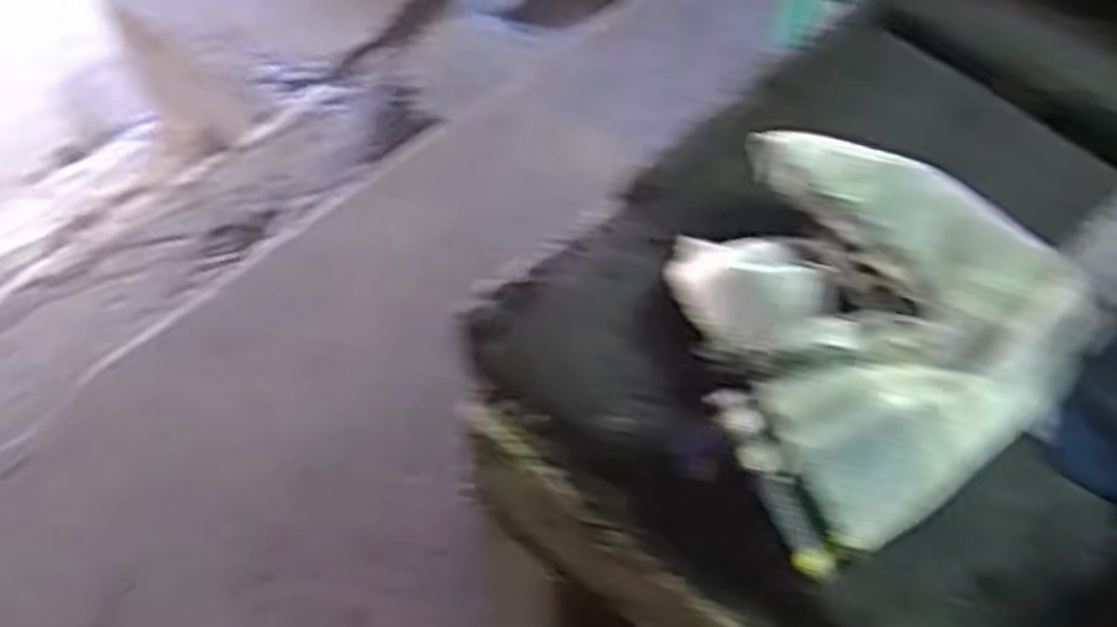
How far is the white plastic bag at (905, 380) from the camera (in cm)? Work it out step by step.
Edge pixels: (1032, 232), (793, 564)
Actual size: about 14.9 cm
Size in pixels = sqrt((1032 - 793)^2 + (564 - 232)^2) = 409 px
Focal length: about 1060 px
Distance = focal length * actual size / size in pixels = 1060 * 14.9 / 409 = 38.6 cm
